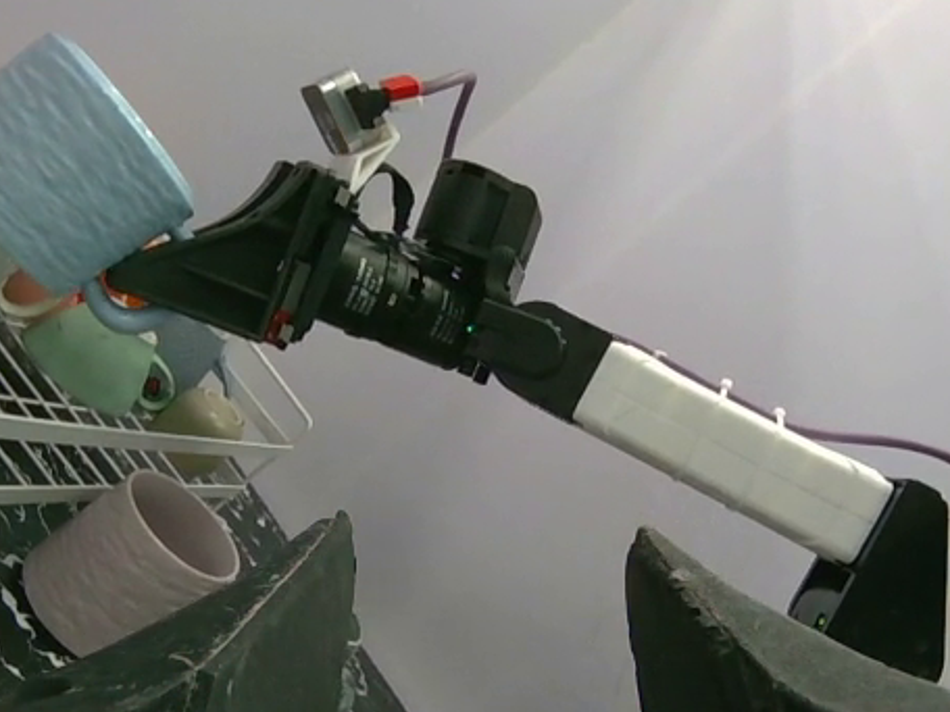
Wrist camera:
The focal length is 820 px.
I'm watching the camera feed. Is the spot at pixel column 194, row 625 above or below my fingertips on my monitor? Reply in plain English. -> The spot at pixel column 194, row 625 appears below the fingertips in the 2D image.
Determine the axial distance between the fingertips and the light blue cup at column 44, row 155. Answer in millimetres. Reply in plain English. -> The forward distance from the fingertips along the gripper's axis to the light blue cup at column 44, row 155 is 247 millimetres.
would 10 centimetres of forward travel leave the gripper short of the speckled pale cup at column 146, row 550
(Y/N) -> Y
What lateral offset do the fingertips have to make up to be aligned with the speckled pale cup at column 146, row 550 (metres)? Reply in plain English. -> For the fingers to line up with the speckled pale cup at column 146, row 550, the hand should shift 0.197 metres left.
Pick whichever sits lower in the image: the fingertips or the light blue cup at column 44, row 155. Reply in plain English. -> The fingertips are lower in the image.
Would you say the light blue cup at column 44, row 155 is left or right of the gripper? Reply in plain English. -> The light blue cup at column 44, row 155 is positioned to the gripper's left.
